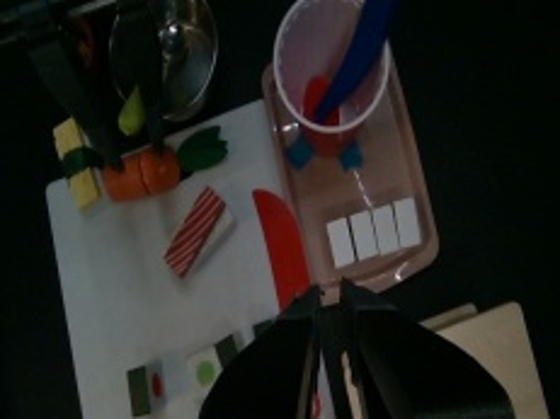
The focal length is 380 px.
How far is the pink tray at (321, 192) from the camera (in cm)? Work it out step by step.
Physical size ≈ 14.7 cm
Edges: (285, 188), (417, 157)
Size in pixels = √((417 − 285)² + (188 − 157)²) = 136 px
Distance from the camera = focal length × physical size / size in pixels = 380 × 14.7 / 136 = 41.1 cm
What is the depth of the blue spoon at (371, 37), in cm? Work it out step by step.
Physical size ≈ 2.7 cm
Edges: (354, 31), (384, 43)
Size in pixels = √((384 − 354)² + (43 − 31)²) = 32 px
Distance from the camera = focal length × physical size / size in pixels = 380 × 2.7 / 32 = 32.1 cm
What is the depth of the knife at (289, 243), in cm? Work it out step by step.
Physical size ≈ 3.7 cm
Edges: (268, 249), (301, 241)
Size in pixels = √((301 − 268)² + (249 − 241)²) = 34 px
Distance from the camera = focal length × physical size / size in pixels = 380 × 3.7 / 34 = 41.4 cm
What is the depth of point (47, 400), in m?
0.421
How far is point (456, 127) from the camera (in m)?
0.429
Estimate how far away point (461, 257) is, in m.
0.417
